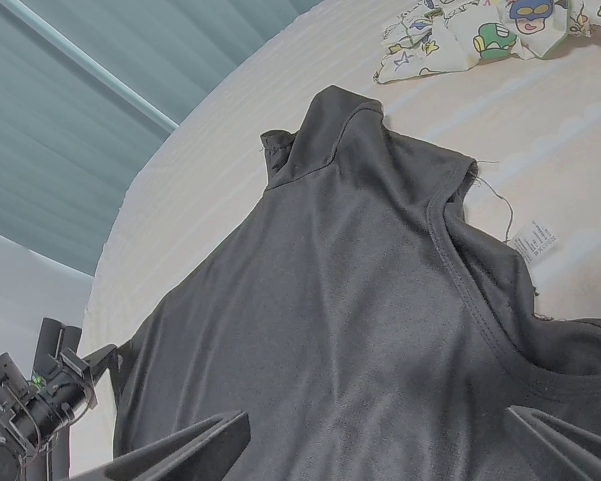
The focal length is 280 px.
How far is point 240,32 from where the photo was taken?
121.9 cm

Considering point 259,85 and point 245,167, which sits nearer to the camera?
point 245,167

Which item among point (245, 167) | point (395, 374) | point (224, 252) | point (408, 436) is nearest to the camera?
point (408, 436)

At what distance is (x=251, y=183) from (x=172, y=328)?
8.72 inches

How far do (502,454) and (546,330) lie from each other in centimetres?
6.8

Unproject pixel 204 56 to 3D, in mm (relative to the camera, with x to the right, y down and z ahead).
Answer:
(-507, -899, 1279)

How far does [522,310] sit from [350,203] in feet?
0.524

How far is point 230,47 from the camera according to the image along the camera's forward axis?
1.267 m

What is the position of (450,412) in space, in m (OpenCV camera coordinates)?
(0.077, 0.092, 0.118)

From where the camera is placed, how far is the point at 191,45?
48.30 inches

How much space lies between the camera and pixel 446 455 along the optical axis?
0.352ft

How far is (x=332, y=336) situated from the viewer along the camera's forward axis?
19.3cm

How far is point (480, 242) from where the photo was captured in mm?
142

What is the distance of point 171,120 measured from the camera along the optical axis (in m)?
1.488

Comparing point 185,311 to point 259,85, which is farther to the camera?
point 259,85

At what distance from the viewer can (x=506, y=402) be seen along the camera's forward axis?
101mm

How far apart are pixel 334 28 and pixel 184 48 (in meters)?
1.026

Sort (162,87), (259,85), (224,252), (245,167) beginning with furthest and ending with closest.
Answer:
(162,87), (259,85), (245,167), (224,252)

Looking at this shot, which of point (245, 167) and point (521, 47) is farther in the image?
point (245, 167)

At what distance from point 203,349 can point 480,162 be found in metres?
0.319

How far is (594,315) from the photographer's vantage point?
9.2 centimetres

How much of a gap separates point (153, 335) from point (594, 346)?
1.585ft

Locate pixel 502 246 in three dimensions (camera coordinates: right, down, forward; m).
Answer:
(0.115, 0.001, 0.134)
